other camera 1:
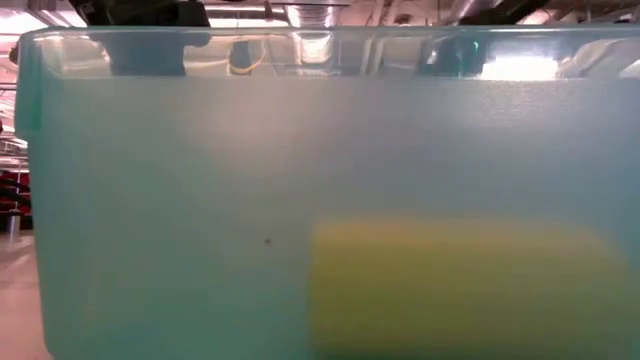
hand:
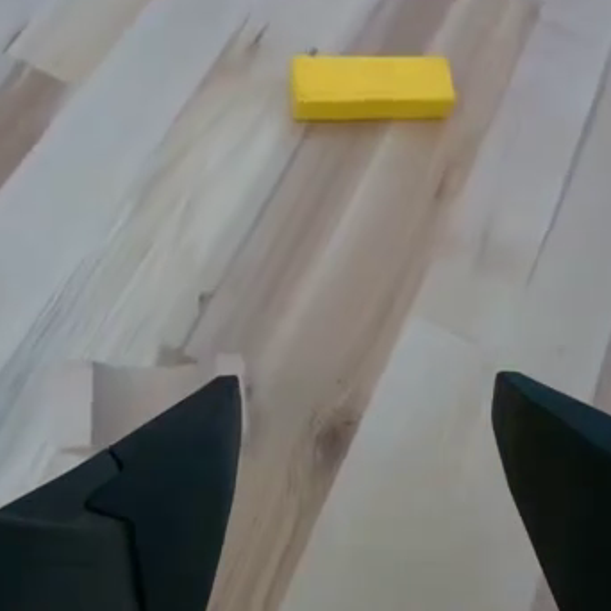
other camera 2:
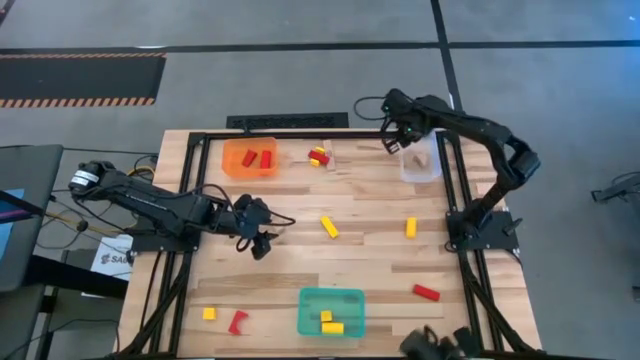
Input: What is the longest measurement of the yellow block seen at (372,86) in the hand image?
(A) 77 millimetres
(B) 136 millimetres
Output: (A)
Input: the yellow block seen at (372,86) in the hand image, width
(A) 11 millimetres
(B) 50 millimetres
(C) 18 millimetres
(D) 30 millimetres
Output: (D)
